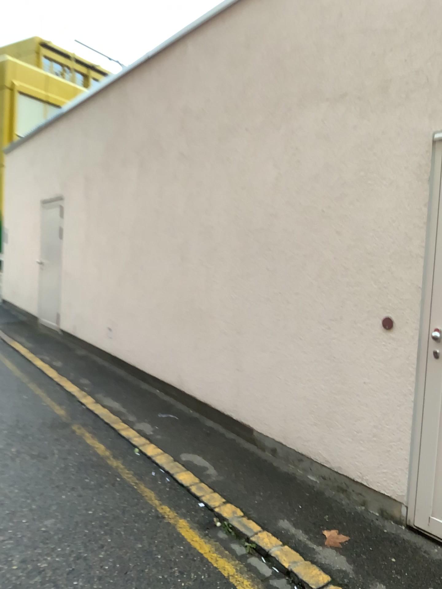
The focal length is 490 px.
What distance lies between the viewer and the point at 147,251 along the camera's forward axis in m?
4.99

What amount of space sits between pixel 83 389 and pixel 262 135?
301 centimetres

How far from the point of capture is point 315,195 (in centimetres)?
323

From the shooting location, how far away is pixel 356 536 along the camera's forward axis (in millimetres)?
2590

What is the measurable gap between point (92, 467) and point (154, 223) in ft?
8.01

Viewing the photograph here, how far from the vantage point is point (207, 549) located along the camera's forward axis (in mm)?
2484

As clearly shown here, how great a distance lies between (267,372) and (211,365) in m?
0.70

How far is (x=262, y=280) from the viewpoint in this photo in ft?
12.0

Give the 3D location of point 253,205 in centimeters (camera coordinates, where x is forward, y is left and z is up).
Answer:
(375, -25, 63)

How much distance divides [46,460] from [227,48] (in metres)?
3.44

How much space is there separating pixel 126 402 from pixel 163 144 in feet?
8.16

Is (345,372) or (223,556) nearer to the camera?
(223,556)

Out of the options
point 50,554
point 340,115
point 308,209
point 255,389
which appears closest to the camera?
point 50,554

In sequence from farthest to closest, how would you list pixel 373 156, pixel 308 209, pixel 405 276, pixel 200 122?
pixel 200 122 → pixel 308 209 → pixel 373 156 → pixel 405 276

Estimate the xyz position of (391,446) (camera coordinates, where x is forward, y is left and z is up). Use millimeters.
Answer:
(2742, -951, -880)

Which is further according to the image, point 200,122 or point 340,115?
point 200,122

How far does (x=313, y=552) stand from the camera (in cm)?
246

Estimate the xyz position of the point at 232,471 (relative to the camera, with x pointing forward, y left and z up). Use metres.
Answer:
(3.26, -0.08, -1.21)

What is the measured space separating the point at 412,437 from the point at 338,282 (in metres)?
0.98

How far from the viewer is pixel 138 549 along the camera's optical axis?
8.00 feet

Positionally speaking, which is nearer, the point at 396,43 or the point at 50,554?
the point at 50,554

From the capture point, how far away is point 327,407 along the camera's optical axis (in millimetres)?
3133

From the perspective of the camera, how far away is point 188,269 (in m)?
4.43
